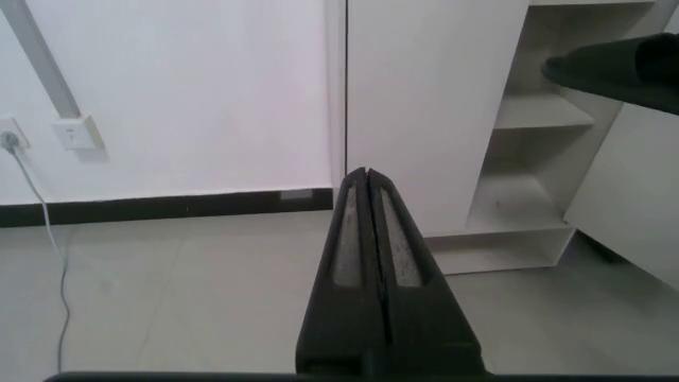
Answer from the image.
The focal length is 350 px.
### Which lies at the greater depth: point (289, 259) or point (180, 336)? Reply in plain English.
The farther one is point (289, 259).

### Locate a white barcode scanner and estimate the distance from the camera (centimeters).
No white barcode scanner in view, so I can't say.

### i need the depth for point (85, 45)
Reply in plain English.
I'd say 60.4 centimeters.

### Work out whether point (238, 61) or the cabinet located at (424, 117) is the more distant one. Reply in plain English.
Looks like point (238, 61).

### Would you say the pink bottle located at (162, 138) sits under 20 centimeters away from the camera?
I don't see the pink bottle anywhere in the frame.

